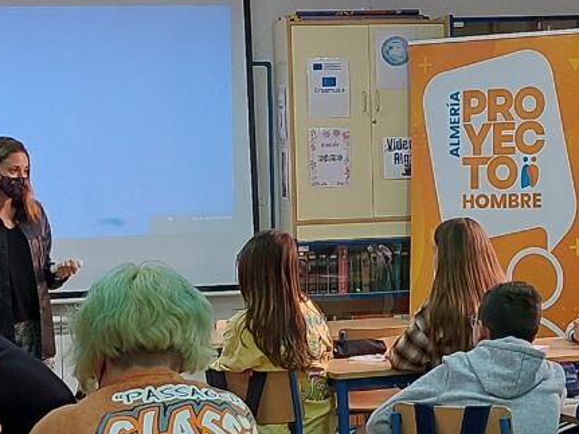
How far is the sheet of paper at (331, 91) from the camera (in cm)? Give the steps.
Endpoints: (328, 57), (328, 118)
Physical size ~ 33.1 cm
Size in pixels = 118 - 57 = 61 px
Focal length ~ 1480 px
Depth = focal length * physical size / size in pixels = 1480 * 33.1 / 61 = 803.1 cm
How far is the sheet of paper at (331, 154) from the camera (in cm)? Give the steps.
Endpoints: (329, 127), (329, 188)
Physical size ~ 32.9 cm
Size in pixels = 188 - 127 = 61 px
Depth = focal length * physical size / size in pixels = 1480 * 32.9 / 61 = 798.2 cm
